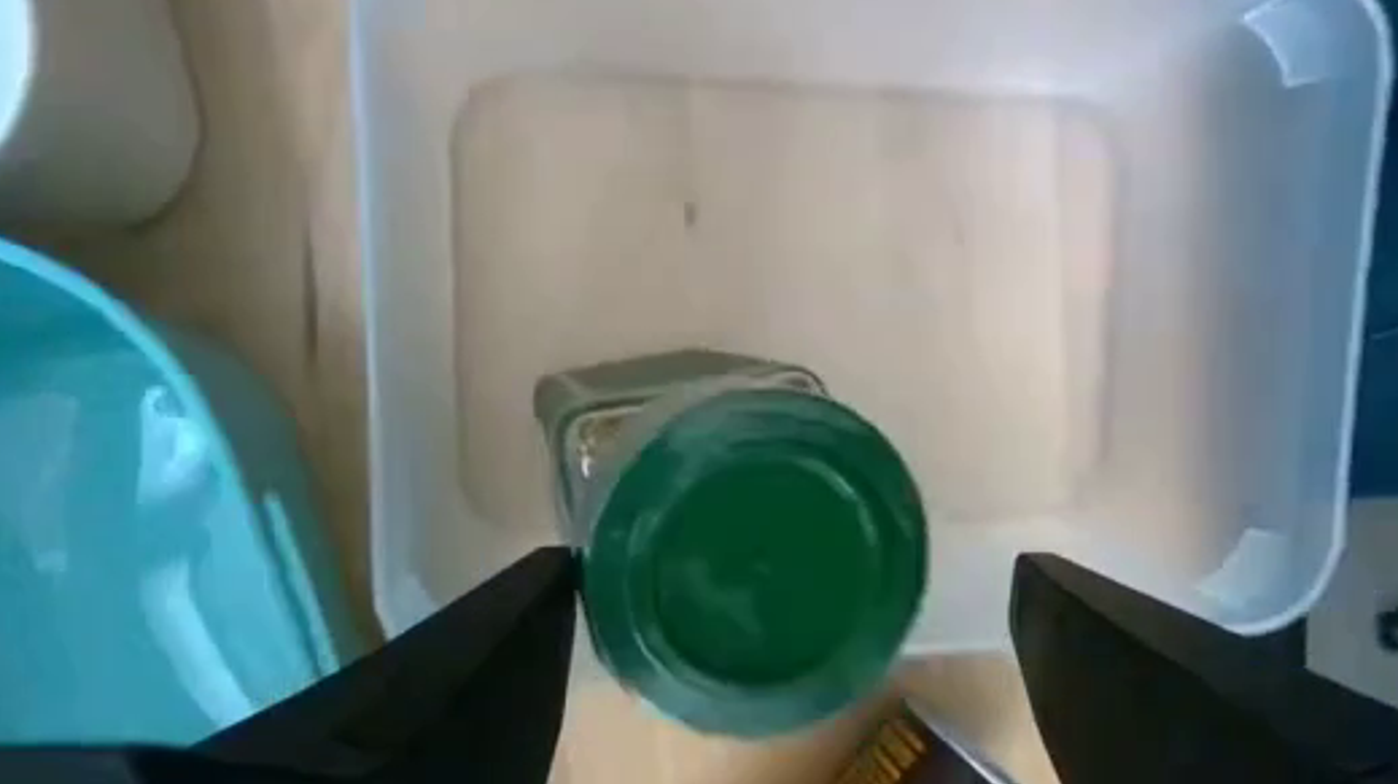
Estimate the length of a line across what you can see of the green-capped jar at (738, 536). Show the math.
Actual span ≈ 4.2 cm
Edge pixels: (585, 572), (918, 495)
Span in pixels = √((918 - 585)² + (572 - 495)²) = 342 px
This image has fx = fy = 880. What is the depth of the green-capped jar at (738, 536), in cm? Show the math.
Distance from the camera = focal length × actual span / span in pixels = 880 × 4.2 / 342 = 10.8 cm
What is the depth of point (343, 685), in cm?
6.8
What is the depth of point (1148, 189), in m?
0.219
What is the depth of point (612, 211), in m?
0.202
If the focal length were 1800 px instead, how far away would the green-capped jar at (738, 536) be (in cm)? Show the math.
Distance from the camera = focal length × actual span / span in pixels = 1800 × 4.2 / 342 = 22.1 cm
